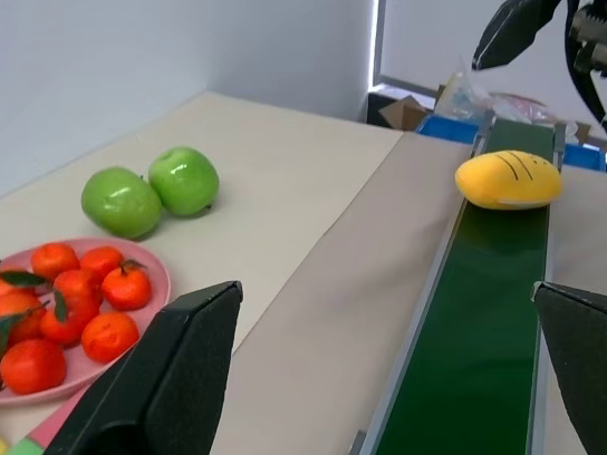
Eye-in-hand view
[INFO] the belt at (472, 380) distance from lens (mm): 269
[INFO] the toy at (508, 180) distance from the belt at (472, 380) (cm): 20.9
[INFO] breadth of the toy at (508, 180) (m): 0.059
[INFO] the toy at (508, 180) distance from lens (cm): 39.7
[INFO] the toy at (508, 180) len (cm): 10.2
